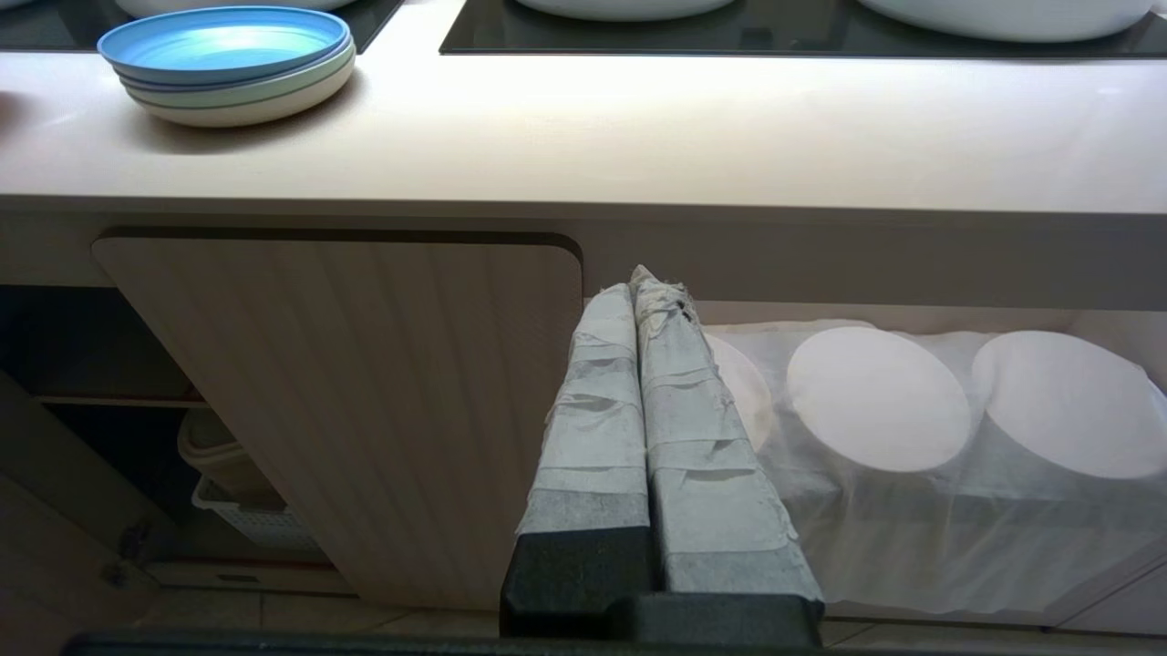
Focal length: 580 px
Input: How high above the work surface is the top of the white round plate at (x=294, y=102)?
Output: 1.8 centimetres
